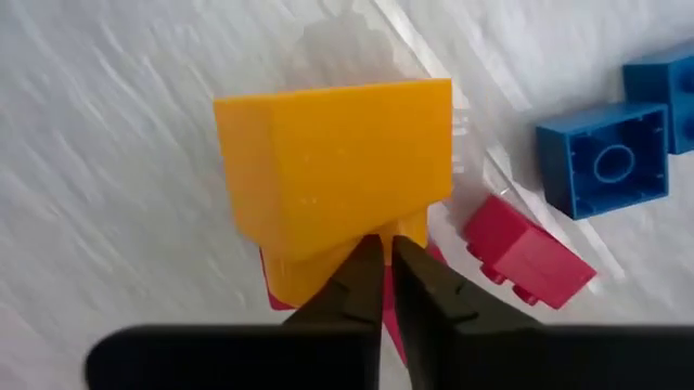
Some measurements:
Q: open gripper how much for the yellow block @ 337,163, in mm? No need to be exact. Number only.
A: 39
Q: Between the red block @ 529,258 and the yellow block @ 337,163, which is further from where the shot was taken?
A: red block
Q: What's the depth of the blue block @ 605,169 in this frame, in mm? No need to be exact. Number only.
A: 121
Q: how long is the thing, the yellow block @ 337,163
[mm] No need to be exact. Number only.
A: 68
